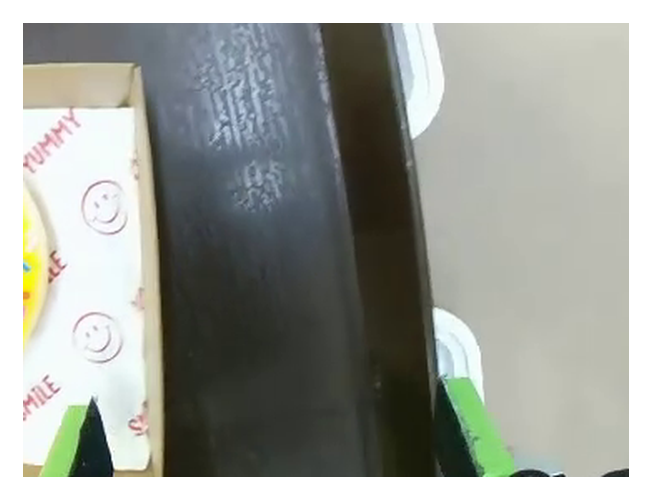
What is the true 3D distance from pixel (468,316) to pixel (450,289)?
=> 2.5 centimeters
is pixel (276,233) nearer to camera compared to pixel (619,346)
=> yes
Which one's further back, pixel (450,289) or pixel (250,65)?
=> pixel (450,289)
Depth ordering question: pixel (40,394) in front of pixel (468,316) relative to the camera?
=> yes
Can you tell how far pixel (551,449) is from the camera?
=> 45.2 centimeters
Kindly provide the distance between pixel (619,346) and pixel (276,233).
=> 35.7 centimeters
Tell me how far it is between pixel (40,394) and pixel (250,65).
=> 13.8 centimeters
